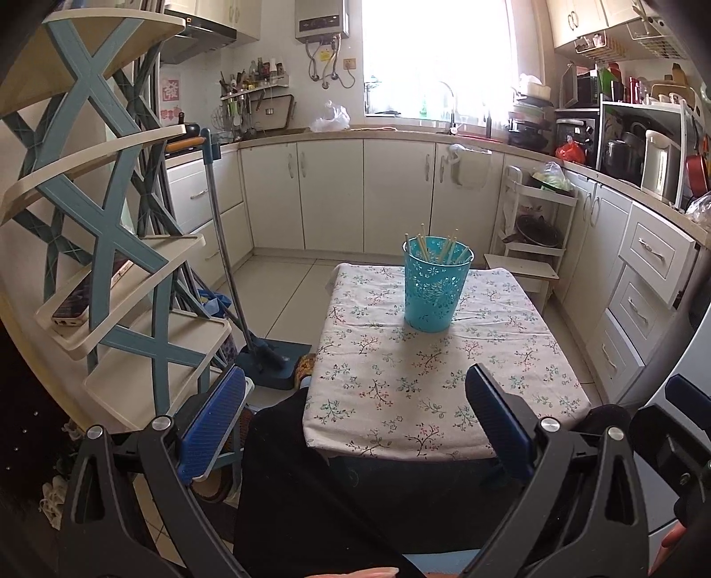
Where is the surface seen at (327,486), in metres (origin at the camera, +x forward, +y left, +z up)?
(0.285, 0.034, -0.255)

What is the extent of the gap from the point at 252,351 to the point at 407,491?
64.1cm

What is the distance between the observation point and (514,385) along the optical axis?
399 mm

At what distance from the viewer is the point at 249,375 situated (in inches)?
35.36

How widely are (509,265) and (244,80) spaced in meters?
2.128

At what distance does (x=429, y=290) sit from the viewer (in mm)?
478

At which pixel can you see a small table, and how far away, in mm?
(426, 387), 419 mm

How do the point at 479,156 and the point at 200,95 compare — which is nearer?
the point at 479,156

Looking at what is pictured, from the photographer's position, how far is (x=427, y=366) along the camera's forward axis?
46.0cm

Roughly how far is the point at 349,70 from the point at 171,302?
187.7 centimetres

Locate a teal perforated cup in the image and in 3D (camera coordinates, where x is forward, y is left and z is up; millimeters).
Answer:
[436,289], at (472, -147, -1)

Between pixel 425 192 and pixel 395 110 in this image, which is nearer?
pixel 425 192

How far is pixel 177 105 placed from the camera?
1282 millimetres

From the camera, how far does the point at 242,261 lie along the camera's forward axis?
5.486ft

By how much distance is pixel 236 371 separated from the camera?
0.103 metres

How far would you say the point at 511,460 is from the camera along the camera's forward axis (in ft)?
0.212

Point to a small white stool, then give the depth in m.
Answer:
(525, 271), 1.079 m

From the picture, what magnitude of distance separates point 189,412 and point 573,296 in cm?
149.9

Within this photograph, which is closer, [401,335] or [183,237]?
[183,237]

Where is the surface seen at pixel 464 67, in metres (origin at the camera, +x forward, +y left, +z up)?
(1.318, -0.773, 1.541)
